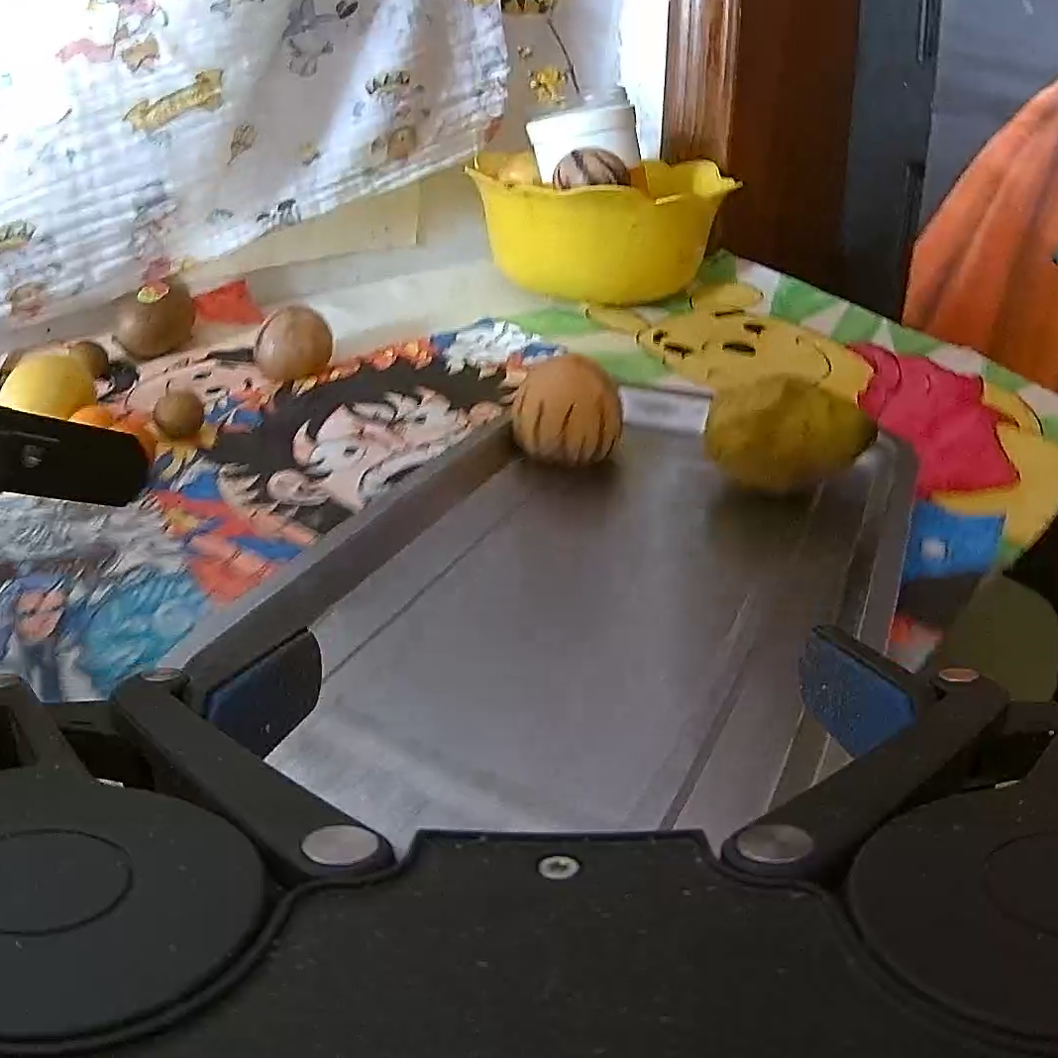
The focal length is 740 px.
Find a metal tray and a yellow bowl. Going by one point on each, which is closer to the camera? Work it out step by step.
Metal tray: pixel (548, 648), depth ≈ 24.2 cm
Yellow bowl: pixel (619, 246), depth ≈ 49.5 cm
Compare the depths: 24.2 < 49.5
Closer to the camera: metal tray
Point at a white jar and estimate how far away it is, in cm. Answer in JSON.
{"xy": [602, 121], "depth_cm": 48.6}
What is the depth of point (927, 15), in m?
0.590
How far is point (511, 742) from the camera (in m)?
0.206
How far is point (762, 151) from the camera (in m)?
0.640
